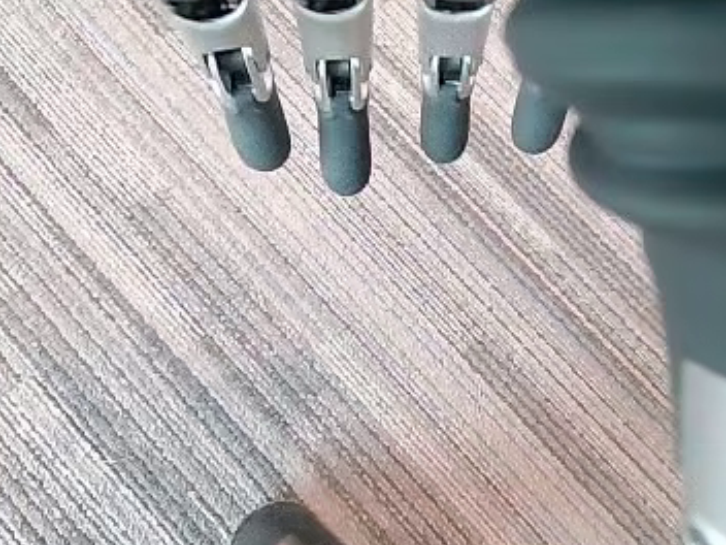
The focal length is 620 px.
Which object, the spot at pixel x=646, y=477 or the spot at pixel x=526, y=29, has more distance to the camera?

I think the spot at pixel x=646, y=477.

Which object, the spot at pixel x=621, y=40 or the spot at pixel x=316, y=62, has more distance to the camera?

I think the spot at pixel x=316, y=62.

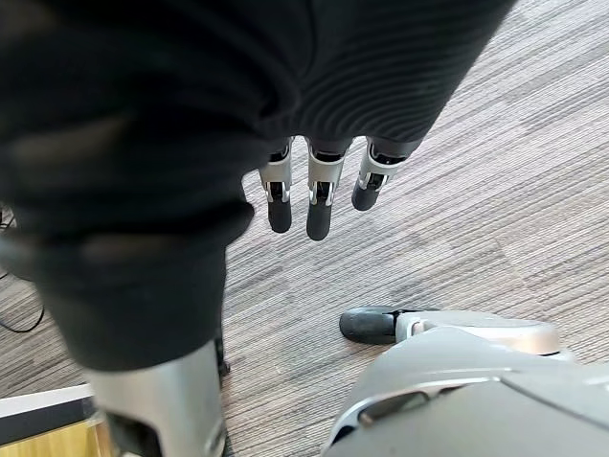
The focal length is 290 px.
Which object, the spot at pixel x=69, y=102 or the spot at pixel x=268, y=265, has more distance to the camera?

I think the spot at pixel x=268, y=265.

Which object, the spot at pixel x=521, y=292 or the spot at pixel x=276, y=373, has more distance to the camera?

I think the spot at pixel x=276, y=373.

